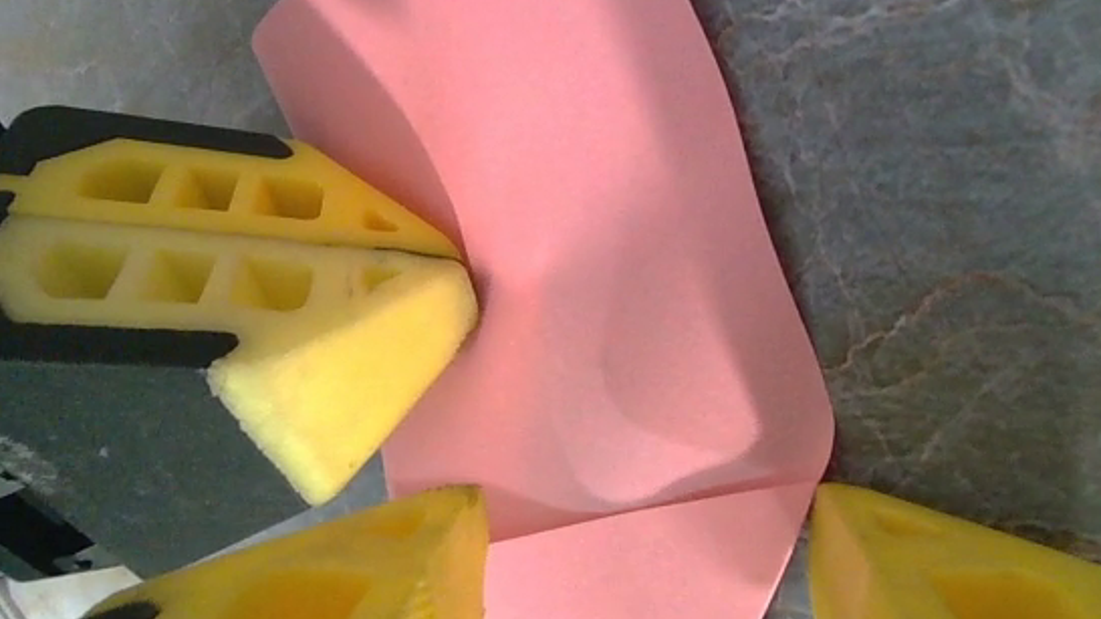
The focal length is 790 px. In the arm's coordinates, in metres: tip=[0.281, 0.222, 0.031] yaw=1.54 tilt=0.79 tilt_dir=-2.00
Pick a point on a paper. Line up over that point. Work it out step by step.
Paper: pixel (493, 51)
Going straight down, the gripper lands at: (715, 484)
Gap right in the picture ≈ -0.039 m
Gap up in the picture ≈ 0.056 m
Picture right, in the arm's axes = (cos(yaw), sin(yaw)) = (cos(1.54), sin(1.54)) = (0.031, 1.000)
Picture up, in the arm's axes = (-sin(yaw), cos(yaw)) = (-1.000, 0.031)
Move = gap right · picture right + gap up · picture up = -0.039 · (0.031, 1.000) + 0.056 · (-1.000, 0.031) = (-0.057, -0.037) m
Goal = tip + move = (0.281, 0.222) + (-0.057, -0.037) = (0.224, 0.185) m
Length of the move = √((-0.057)² + (-0.037)²) = 0.068 m
Lined up before moving (within 0.02 m)? 0.068 ≥ 0.02, so no
